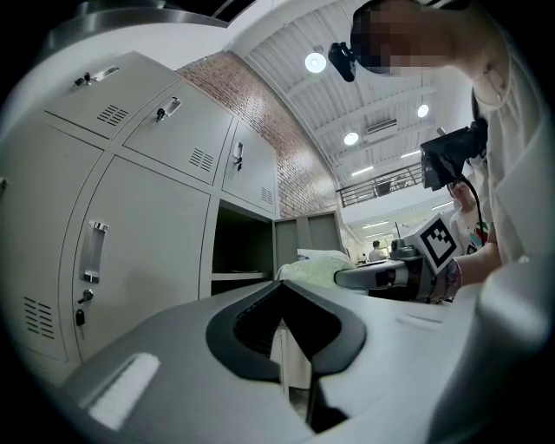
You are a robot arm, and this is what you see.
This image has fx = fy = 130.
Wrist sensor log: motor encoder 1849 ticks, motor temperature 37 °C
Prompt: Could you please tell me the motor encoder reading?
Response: 1849 ticks

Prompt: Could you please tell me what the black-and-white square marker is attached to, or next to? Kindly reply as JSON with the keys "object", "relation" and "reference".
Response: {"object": "black-and-white square marker", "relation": "on", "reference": "hand-held gripper device"}

Prompt: the depth at the surface at (x=316, y=253) (millimeters)?
Response: 218

Prompt: Okay, the surface at (x=368, y=273) versus the spot near (x=316, y=264): which one's closer to the camera?
Response: surface at (x=368, y=273)

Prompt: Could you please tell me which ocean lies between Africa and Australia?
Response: The Indian Ocean lies between Africa and Australia.

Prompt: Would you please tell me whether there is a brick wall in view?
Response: Yes, there is.

Prompt: how far away is the spot near (x=316, y=264) from the surface at (x=349, y=271)
(in millimeters)
Response: 53

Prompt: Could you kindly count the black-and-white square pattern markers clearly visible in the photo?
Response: Just one.

